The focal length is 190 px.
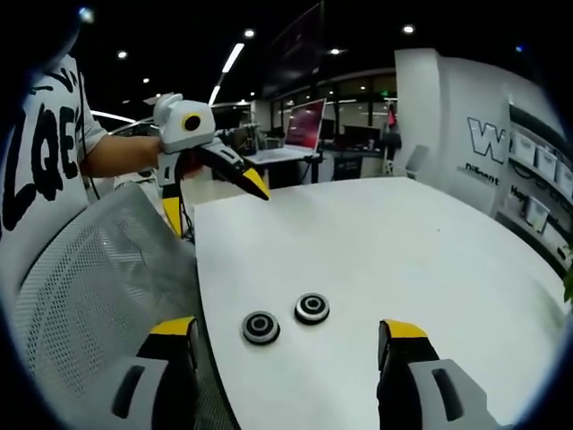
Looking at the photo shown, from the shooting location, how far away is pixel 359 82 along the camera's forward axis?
2531mm

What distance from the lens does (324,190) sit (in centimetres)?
62.4

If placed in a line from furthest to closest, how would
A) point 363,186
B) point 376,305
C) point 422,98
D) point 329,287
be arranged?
1. point 422,98
2. point 363,186
3. point 329,287
4. point 376,305

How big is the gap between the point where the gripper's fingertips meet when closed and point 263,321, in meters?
0.09

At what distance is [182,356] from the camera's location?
6.2 cm

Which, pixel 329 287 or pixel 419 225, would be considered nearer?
pixel 329 287

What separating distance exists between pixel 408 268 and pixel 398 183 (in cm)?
61.0

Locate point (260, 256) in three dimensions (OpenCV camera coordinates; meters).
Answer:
(-0.049, 0.051, 0.328)

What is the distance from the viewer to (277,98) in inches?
154.53

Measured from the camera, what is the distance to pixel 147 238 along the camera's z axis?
0.722ft

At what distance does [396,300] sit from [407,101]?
7.932ft

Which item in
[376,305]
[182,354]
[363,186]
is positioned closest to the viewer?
[182,354]

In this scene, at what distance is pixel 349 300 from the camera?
0.24 metres

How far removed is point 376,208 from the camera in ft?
1.65

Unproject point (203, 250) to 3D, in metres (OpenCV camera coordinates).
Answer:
(-0.166, 0.045, 0.343)

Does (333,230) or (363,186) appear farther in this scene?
(363,186)

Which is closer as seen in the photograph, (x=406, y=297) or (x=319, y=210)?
(x=406, y=297)

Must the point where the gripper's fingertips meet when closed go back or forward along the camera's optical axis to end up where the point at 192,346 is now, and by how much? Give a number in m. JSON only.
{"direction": "back", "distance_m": 0.050}

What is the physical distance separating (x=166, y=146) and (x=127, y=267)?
0.522 feet

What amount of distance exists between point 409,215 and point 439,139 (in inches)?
65.96

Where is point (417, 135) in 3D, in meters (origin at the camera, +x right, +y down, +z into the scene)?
(1.426, -1.015, 1.564)

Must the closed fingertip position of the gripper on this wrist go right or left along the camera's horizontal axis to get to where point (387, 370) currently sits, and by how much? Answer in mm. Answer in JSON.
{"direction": "right", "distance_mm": 44}

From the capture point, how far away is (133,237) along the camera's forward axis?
19.1 centimetres

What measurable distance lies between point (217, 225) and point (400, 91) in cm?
257.4

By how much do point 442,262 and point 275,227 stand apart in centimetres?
37.1

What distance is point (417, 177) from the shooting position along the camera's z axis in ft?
5.45

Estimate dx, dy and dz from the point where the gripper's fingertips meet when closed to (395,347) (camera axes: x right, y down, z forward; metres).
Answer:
(0.050, -0.002, -0.055)
